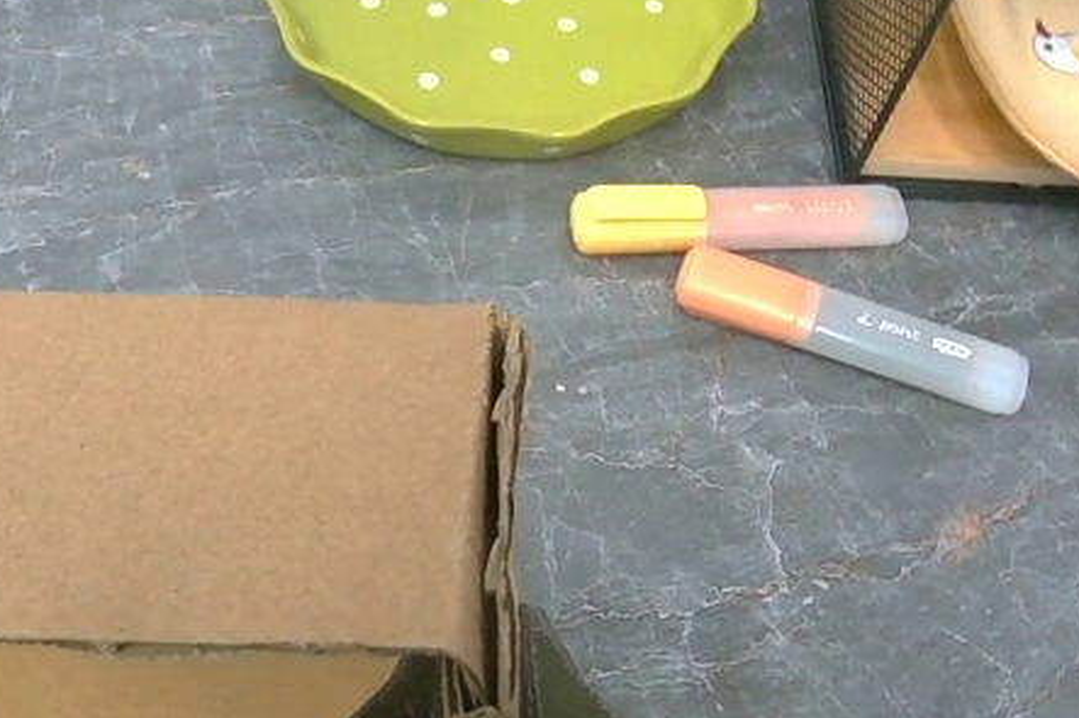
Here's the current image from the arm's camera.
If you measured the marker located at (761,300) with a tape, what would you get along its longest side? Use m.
0.117 meters, roughly.
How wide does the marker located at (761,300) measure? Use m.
0.021 meters wide.
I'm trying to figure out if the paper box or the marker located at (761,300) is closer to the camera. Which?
the paper box
